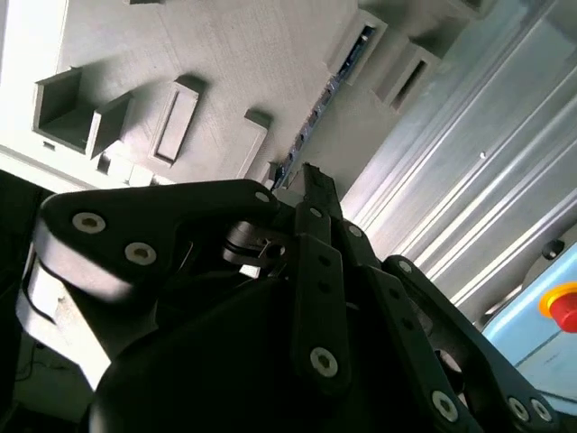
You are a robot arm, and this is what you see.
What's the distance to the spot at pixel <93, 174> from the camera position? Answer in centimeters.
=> 27.2
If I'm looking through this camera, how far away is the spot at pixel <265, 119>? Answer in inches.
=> 9.3
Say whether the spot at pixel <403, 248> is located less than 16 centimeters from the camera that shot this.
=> No
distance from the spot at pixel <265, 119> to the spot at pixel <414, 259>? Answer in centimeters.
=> 17.2
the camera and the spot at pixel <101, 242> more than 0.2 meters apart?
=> No
